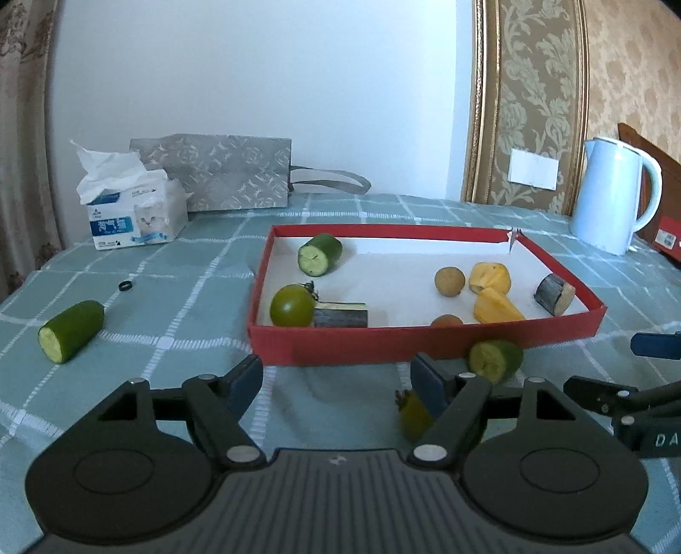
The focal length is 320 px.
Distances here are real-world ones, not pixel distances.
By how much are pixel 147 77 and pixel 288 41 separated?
1.291 ft

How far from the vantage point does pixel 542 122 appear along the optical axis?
643 mm

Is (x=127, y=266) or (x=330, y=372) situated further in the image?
(x=127, y=266)

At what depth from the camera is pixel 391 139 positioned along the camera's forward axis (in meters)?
0.749

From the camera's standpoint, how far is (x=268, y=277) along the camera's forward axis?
301mm

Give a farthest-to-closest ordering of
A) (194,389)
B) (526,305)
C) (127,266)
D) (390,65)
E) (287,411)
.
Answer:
(390,65) → (127,266) → (526,305) → (287,411) → (194,389)

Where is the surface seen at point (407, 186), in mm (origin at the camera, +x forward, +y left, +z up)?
(808, -185, 262)

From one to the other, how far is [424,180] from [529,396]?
0.810m

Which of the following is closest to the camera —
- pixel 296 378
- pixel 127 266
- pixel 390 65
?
pixel 296 378

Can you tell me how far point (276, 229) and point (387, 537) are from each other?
333 millimetres

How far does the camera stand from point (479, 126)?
64.4 cm

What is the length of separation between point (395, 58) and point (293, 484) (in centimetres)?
86.5

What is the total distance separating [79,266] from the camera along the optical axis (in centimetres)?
31.3

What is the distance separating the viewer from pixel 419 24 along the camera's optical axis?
0.600m

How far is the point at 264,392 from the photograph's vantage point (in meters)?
0.185

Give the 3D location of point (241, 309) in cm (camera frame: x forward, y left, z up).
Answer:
(26.1, 8.2, -2.1)

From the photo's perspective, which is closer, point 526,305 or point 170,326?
point 170,326

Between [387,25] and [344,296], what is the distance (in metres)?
0.748

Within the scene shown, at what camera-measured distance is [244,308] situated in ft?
0.858

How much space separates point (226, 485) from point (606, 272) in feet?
1.877

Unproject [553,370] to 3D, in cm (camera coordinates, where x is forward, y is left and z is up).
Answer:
(20.3, -16.9, -6.8)

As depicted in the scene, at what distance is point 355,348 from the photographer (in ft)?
0.658

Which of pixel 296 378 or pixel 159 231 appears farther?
pixel 159 231
